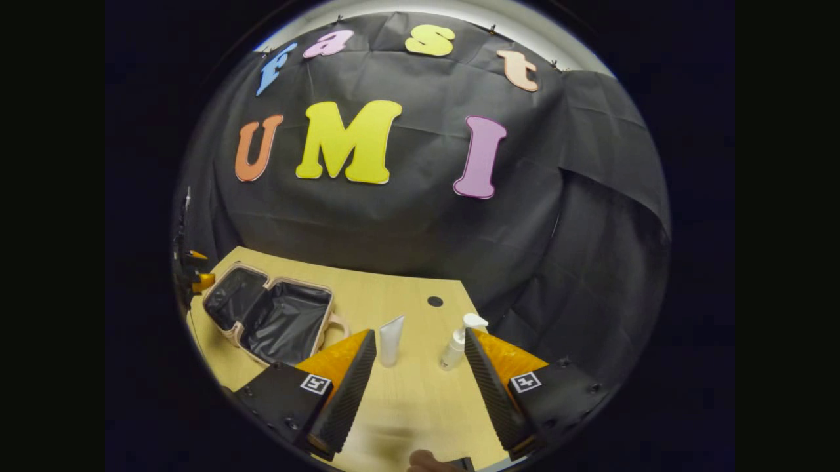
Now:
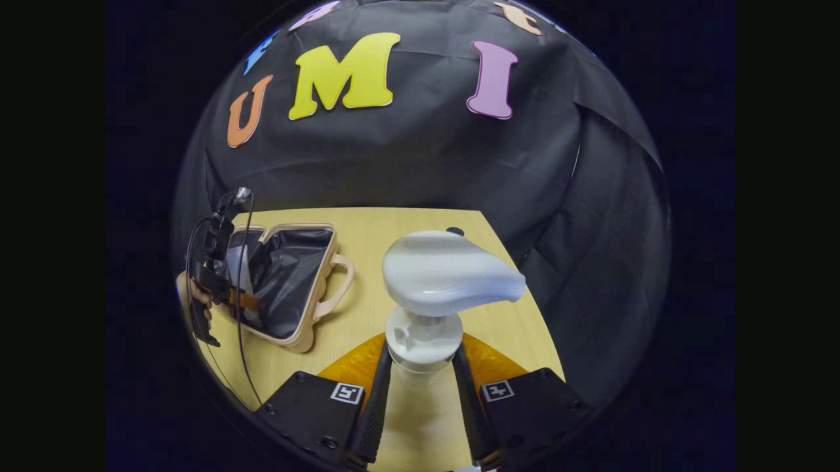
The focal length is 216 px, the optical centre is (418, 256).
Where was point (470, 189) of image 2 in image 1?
[451, 261]
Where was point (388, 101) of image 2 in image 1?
[385, 180]
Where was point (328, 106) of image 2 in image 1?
[332, 174]
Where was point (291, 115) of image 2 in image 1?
[298, 173]
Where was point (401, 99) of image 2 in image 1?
[397, 179]
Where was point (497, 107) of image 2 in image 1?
[480, 188]
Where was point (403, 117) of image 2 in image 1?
[397, 197]
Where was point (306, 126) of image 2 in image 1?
[311, 187]
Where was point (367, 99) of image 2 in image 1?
[367, 176]
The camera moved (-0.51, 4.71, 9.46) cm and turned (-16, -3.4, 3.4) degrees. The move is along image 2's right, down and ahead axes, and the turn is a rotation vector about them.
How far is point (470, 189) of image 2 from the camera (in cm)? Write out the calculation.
Match in image 1: (451, 261)
Lens distortion: too large to triangulate
Depth ≈ 72.5 cm
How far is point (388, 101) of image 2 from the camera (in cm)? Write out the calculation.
Match in image 1: (385, 180)
Lens distortion: too large to triangulate
Depth ≈ 47.9 cm
